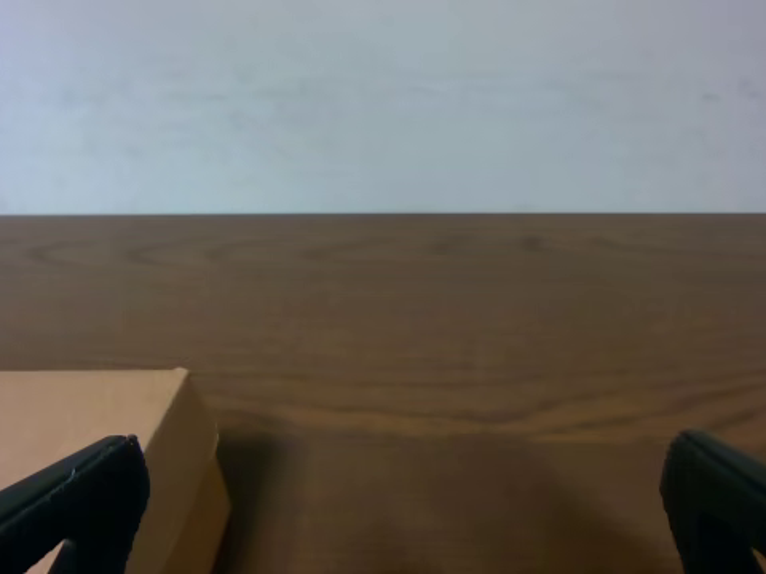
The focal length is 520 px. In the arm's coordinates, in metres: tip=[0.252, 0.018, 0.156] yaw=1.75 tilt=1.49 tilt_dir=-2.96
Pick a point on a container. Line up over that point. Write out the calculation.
Container: at (31, 431)
Going straight down, the gripper lands: below the image
Gap right in the image ≈ -0.141 m
Gap up in the image ≈ 0.077 m
Image right, in the arm's axes = (cos(yaw), sin(yaw)) = (cos(1.75), sin(1.75)) = (-0.178, 0.984)
Image up, in the arm's axes = (-sin(yaw), cos(yaw)) = (-0.984, -0.178)
Move = gap right · image right + gap up · image up = -0.141 · (-0.178, 0.984) + 0.077 · (-0.984, -0.178) = (-0.051, -0.152) m
New position = tip + move = (0.252, 0.018) + (-0.051, -0.152) = (0.201, -0.134) m
Length of the move = √((-0.051)² + (-0.152)²) = 0.160 m
Lined up before moving (within 0.02 m)? 0.160 ≥ 0.02, so no
